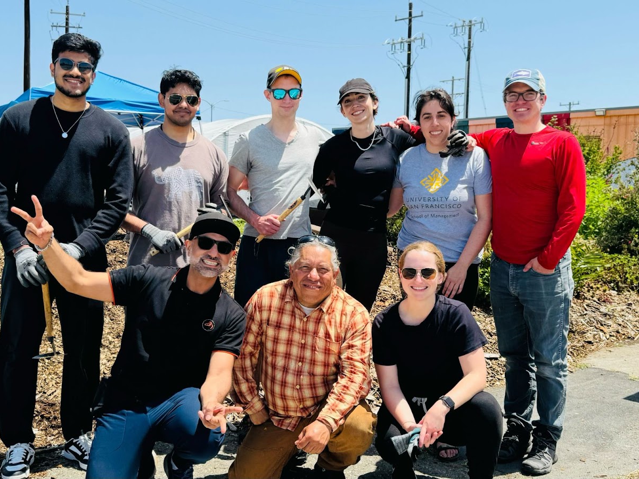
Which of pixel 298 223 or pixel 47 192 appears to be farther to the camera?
pixel 298 223

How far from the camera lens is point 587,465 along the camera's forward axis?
3.74m

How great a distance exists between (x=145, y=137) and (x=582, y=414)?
11.5ft

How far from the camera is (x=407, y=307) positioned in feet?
11.2

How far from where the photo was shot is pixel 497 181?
3801 millimetres

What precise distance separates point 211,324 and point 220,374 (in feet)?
0.79

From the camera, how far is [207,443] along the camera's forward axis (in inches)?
118

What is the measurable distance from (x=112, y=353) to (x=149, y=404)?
2433mm

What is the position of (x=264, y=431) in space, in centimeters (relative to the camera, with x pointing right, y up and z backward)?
(-27, -95, -323)

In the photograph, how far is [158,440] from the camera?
144 inches

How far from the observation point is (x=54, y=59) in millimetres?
3497

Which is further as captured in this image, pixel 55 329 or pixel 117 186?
pixel 55 329

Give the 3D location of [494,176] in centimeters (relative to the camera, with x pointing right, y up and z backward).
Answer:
(102, 36, -382)

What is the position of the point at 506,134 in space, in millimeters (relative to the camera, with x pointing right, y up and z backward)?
(1097, 619, -3877)

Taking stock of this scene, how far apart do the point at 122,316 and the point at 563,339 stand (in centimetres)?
406

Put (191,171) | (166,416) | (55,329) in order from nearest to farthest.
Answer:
1. (166,416)
2. (191,171)
3. (55,329)

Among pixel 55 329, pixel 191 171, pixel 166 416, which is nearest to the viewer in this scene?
pixel 166 416

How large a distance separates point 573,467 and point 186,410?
7.27 feet

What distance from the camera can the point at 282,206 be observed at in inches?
161

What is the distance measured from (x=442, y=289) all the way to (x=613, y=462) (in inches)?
54.0

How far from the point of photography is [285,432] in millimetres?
3235

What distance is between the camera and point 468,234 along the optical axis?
12.6 feet
